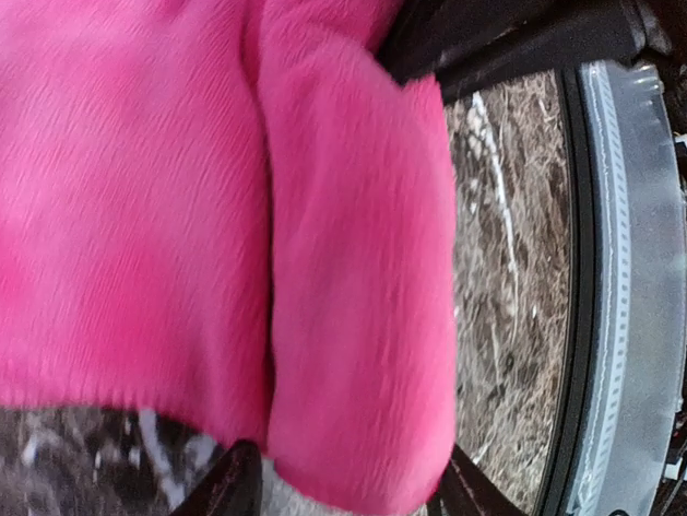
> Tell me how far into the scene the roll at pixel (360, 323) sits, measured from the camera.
7.1cm
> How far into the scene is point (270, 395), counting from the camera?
9.5cm
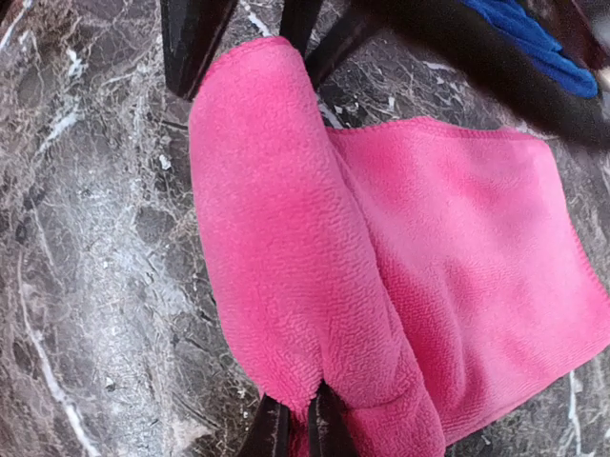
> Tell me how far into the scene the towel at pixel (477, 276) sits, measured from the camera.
13.3cm
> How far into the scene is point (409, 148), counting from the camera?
14.3cm
